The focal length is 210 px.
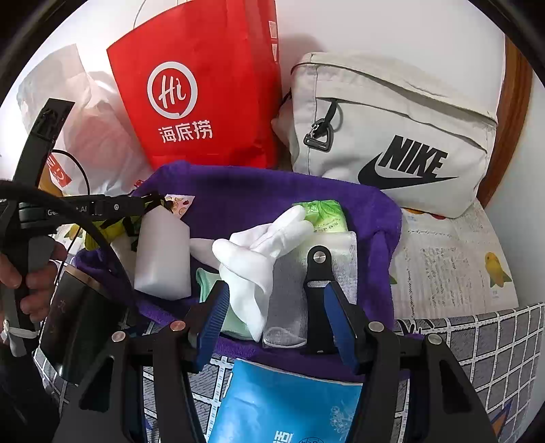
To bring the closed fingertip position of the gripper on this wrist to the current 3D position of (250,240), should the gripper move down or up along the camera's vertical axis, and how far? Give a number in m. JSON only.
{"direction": "up", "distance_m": 0.029}

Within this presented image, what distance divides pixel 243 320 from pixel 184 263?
80 mm

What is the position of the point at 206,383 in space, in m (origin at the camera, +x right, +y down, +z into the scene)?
(-0.063, 0.135, 0.143)

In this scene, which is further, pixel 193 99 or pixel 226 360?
pixel 193 99

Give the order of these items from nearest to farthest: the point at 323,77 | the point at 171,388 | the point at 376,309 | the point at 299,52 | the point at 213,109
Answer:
the point at 171,388
the point at 376,309
the point at 323,77
the point at 213,109
the point at 299,52

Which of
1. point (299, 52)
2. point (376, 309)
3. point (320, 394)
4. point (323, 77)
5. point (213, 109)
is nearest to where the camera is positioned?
point (320, 394)

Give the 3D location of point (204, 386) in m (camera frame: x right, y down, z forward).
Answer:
(-0.064, 0.138, 0.141)

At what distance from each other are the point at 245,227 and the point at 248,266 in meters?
0.11

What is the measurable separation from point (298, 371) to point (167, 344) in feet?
0.30

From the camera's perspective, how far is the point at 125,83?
188 mm

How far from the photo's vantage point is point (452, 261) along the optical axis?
19.8cm

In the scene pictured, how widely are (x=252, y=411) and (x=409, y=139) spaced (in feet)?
0.95

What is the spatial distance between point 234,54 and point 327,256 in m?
0.23

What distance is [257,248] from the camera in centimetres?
15.7

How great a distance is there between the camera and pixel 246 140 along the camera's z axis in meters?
0.25

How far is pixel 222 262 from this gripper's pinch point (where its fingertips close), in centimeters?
5.1

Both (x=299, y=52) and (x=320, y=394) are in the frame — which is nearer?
(x=320, y=394)

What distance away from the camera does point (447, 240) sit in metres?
0.22

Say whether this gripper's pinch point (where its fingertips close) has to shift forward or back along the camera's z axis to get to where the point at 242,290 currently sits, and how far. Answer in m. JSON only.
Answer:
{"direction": "forward", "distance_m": 0.023}

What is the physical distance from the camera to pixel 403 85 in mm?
169

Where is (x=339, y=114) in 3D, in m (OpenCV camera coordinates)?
(0.072, -0.135, 0.206)

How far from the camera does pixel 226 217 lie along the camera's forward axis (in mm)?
258

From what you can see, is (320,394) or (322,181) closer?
(320,394)

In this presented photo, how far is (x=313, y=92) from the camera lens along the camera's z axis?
20.8 cm

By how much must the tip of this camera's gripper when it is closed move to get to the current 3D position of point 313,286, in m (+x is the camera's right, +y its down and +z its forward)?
(0.030, 0.009, 0.043)

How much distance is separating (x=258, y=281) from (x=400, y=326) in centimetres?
13.9

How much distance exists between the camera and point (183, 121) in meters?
0.23
